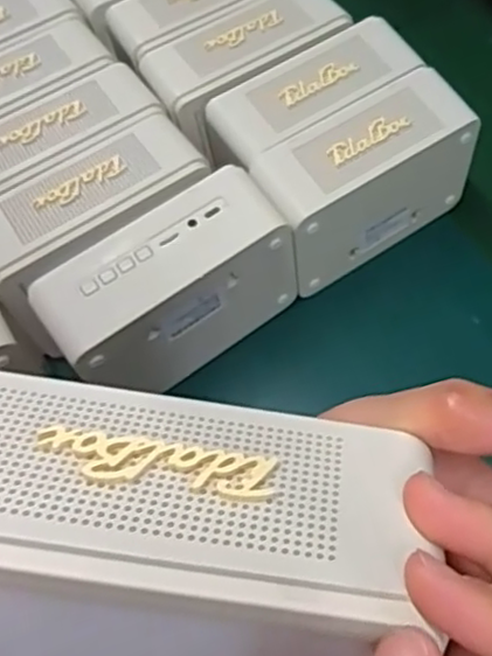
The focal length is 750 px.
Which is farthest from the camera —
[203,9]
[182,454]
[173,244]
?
[203,9]

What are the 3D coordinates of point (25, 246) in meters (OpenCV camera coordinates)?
(-0.120, -0.046, 0.425)

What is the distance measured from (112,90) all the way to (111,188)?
0.08 meters

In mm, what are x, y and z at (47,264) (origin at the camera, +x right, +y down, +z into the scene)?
(-106, -36, 416)

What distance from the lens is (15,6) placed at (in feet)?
1.68

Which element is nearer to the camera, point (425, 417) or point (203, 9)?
point (425, 417)

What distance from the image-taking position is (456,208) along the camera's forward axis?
20.47 inches

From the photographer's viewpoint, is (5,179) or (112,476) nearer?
(112,476)

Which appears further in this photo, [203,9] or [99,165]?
[203,9]

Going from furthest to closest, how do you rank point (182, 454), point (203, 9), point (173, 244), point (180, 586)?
point (203, 9) → point (173, 244) → point (182, 454) → point (180, 586)

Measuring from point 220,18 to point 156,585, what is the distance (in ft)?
1.36

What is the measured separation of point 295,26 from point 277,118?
7.8 centimetres

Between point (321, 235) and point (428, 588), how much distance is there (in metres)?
0.31

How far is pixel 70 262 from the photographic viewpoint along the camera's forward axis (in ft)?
1.36

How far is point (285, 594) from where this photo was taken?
0.16 metres

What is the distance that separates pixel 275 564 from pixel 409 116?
13.14 inches

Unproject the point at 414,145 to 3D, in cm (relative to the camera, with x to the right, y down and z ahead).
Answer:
(9.9, -10.8, 42.8)

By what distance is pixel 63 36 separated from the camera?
1.630ft

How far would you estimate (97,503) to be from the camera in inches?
6.88

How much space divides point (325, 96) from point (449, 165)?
3.54 inches

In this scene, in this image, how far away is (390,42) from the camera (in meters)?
0.47

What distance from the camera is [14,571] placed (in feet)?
0.54

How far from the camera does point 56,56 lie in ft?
1.60
